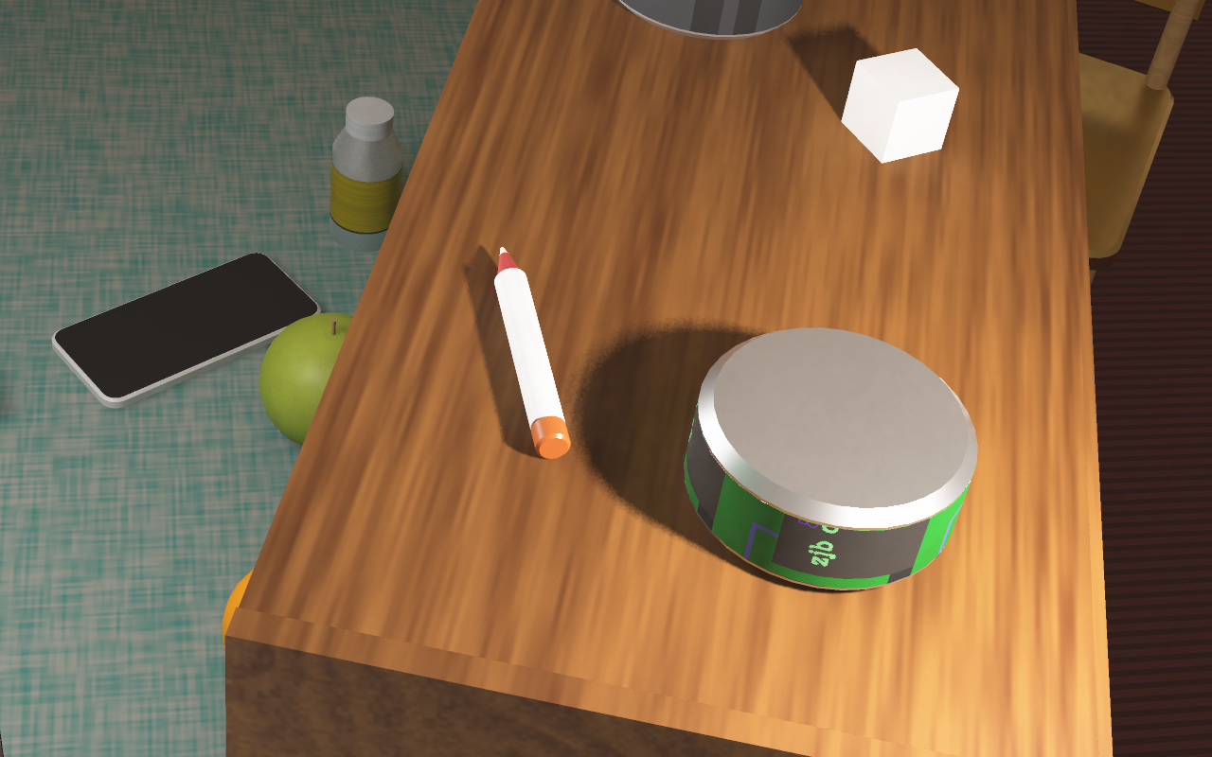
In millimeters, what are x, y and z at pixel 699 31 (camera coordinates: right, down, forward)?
(37, -139, 776)

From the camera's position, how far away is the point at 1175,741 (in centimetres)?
228.2

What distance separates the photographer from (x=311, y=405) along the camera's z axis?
1086 millimetres

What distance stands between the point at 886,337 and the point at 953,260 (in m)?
0.054

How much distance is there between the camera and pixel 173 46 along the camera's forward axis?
55.66 inches

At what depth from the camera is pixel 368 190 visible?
1.238 meters

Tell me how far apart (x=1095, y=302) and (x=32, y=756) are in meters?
2.188

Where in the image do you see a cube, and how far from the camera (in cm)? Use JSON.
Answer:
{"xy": [900, 105], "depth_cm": 71.8}

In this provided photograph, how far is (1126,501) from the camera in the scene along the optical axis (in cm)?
257.0

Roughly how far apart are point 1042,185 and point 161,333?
0.622 metres

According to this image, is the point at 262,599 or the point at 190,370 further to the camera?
the point at 190,370

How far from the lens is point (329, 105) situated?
1.385 metres

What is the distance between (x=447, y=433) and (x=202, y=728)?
443 mm

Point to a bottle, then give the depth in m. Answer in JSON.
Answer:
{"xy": [365, 175], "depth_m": 1.229}

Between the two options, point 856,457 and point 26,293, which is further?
point 26,293

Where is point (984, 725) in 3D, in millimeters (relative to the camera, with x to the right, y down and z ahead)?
(106, 97, 543)

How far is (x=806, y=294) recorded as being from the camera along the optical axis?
67.2 cm

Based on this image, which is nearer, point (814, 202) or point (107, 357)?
point (814, 202)

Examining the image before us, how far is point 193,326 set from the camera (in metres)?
1.186
